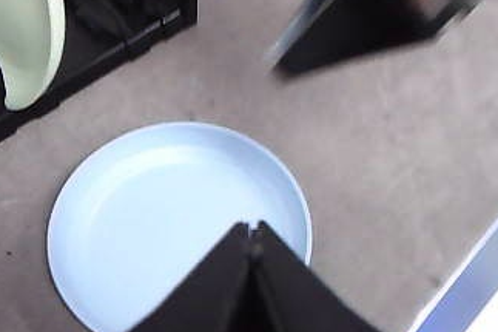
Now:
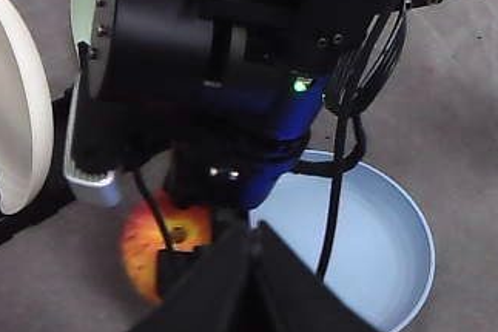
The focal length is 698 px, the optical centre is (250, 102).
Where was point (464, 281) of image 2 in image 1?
[340, 261]
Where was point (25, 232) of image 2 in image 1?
out of view
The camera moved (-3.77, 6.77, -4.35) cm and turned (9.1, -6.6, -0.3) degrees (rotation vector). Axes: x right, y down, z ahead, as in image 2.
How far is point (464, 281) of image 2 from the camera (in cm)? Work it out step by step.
Match in image 1: (340, 261)
Lens distortion: small
Corrected for the turn = (340, 261) rotated by (-9.1, 6.6, 0.3) degrees = (429, 389)
Disparity in y = 389 - 281 = 108 px
Pixels from centre = 389 - 102 = 287 px
Depth = (focal length × move down - pixels from centre × move ahead) / disparity = (698 × 6.77 - 287 × (-4.35)) / 108 = (4725.46 - (-1248.45)) / 108 = 5973.91 / 108 = 55.3 cm
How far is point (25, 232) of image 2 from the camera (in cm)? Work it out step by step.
Match in image 1: out of view, so can't triangulate
Estimated depth ≈ 58.9 cm
